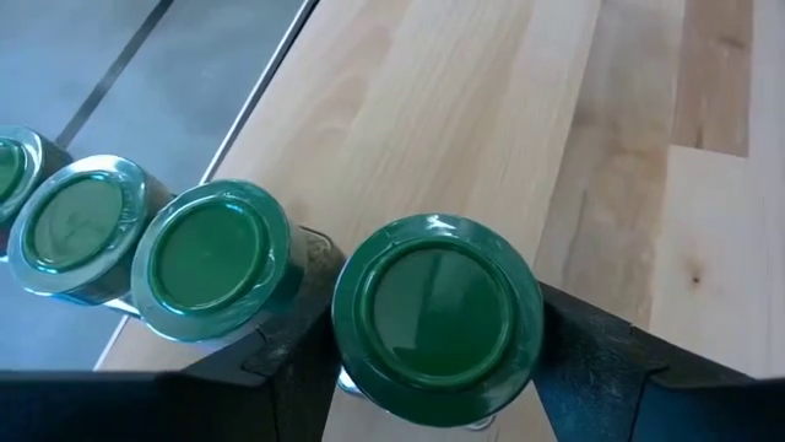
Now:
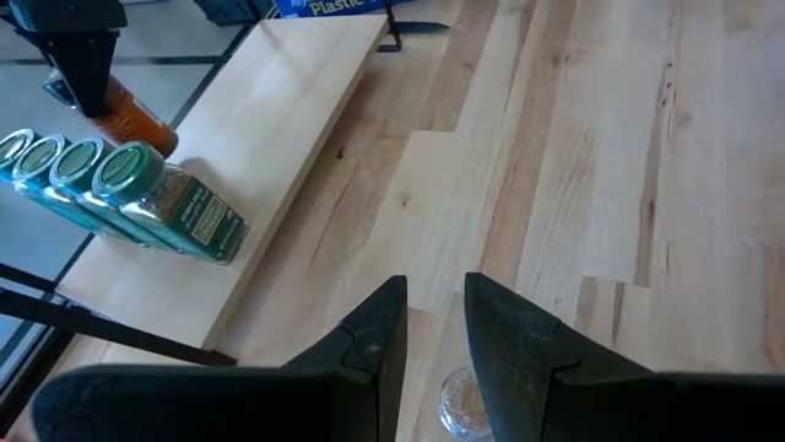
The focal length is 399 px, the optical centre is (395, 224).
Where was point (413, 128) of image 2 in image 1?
[670, 141]
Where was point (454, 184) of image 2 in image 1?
[781, 254]
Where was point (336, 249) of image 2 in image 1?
hidden
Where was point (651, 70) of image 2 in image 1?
out of view
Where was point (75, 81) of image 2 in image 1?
moved
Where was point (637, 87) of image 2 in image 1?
out of view
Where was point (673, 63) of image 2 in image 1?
out of view
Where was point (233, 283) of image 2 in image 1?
out of view
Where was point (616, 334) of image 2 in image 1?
out of view
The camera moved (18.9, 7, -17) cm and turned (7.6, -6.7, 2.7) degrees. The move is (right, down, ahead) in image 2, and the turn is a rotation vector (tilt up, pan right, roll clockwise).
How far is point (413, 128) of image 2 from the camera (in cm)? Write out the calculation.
In image 1: (670, 141)
Lens distortion: small
With the camera's turn undone = (670, 141) rotated by (-7.6, 6.7, -2.7) degrees = (734, 175)
Parallax in x = 734 - 413 = 321 px
Pixels from centre = 734 - 395 = 339 px
Depth = (focal length * move right - pixels from centre * move ahead) / parallax = (399 * 18.9 - 339 * (-17)) / 321 = (7541.1 - (-5763)) / 321 = 13304.1 / 321 = 41.4 cm
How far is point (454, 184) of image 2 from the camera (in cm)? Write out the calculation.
In image 1: (781, 254)
Lens distortion: small
With the camera's turn undone = (781, 254) rotated by (-7.6, 6.7, -2.7) degrees = (894, 294)
Parallax in x = 894 - 454 = 440 px
Pixels from centre = 894 - 395 = 499 px
Depth = (focal length * move right - pixels from centre * move ahead) / parallax = (399 * 18.9 - 499 * (-17)) / 440 = (7541.1 - (-8483)) / 440 = 16024.1 / 440 = 36.4 cm
